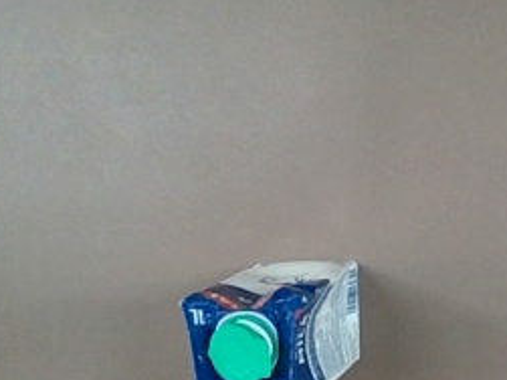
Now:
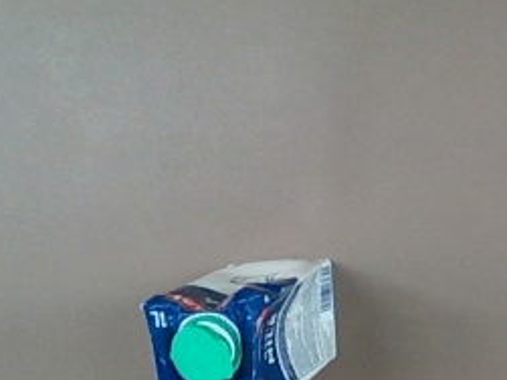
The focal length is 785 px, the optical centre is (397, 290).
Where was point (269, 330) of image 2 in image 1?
[300, 330]
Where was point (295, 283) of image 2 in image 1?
[327, 285]
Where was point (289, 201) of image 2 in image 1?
[318, 202]
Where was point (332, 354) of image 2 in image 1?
[356, 356]
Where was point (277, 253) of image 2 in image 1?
[305, 255]
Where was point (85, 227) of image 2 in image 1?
[114, 223]
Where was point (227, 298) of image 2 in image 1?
[262, 297]
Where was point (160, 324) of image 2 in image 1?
[198, 321]
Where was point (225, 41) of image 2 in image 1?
[258, 43]
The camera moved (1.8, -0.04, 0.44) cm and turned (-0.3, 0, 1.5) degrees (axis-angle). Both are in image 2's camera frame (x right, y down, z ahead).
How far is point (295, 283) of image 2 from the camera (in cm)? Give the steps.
In image 1: (327, 285)
Lens distortion: small
With the camera's turn undone = (327, 285) rotated by (0.3, 0, -1.5) degrees = (327, 283)
Parallax in x = 327 − 295 = 32 px
Pixels from centre = 327 − 397 = -70 px
Depth = (focal length × move right − pixels from centre × move ahead) / parallax = (785 × 1.8 − (-70) × 0.44) / 32 = (1413 − (-30.8)) / 32 = 1443.8 / 32 = 45.1 cm
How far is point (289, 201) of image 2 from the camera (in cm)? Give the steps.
In image 1: (318, 202)
Lens distortion: small
With the camera's turn undone = (318, 202) rotated by (0.3, 0, -1.5) degrees = (316, 200)
Parallax in x = 316 − 289 = 27 px
Pixels from centre = 316 − 397 = -81 px
Depth = (focal length × move right − pixels from centre × move ahead) / parallax = (785 × 1.8 − (-81) × 0.44) / 27 = (1413 − (-35.64)) / 27 = 1448.64 / 27 = 53.7 cm
